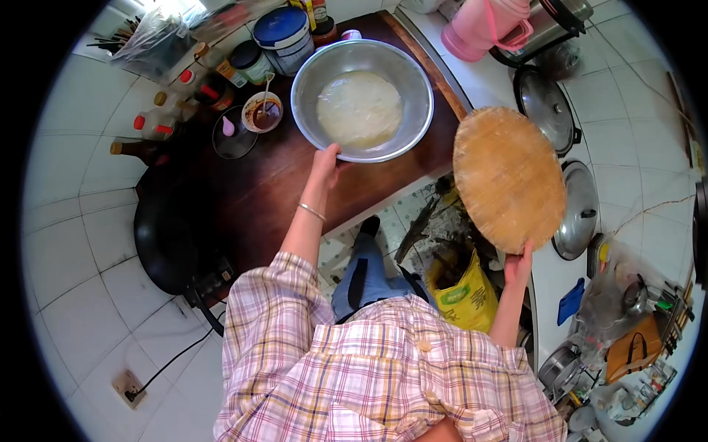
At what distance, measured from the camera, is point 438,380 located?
7.83 inches

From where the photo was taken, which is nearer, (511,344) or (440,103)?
(511,344)

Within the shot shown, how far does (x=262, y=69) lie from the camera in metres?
0.432

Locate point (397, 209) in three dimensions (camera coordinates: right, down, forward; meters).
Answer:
(0.191, -0.145, 1.381)

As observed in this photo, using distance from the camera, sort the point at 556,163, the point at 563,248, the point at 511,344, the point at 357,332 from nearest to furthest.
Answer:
the point at 357,332, the point at 511,344, the point at 556,163, the point at 563,248

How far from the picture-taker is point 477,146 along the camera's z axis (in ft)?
1.476

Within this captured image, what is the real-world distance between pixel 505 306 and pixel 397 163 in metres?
0.451

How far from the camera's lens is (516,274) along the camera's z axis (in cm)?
44.5

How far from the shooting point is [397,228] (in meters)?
1.415

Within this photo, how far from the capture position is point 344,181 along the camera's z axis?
1.831 feet

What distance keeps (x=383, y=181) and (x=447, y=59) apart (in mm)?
459

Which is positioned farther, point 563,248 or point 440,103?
point 563,248

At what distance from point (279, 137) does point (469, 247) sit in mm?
1359

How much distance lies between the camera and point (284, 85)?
49.5cm

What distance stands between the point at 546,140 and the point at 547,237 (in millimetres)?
290

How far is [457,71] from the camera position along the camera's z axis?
20.61 inches

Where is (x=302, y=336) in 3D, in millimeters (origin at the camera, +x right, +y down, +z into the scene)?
(-84, 135, 265)

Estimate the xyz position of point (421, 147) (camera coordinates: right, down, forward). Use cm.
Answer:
(15.0, -23.2, 57.4)

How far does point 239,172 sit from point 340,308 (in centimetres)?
46.4

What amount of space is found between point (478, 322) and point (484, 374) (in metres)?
1.352

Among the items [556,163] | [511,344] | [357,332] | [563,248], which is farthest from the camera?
[563,248]

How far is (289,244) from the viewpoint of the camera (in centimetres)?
37.3

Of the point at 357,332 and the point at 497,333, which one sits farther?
the point at 497,333
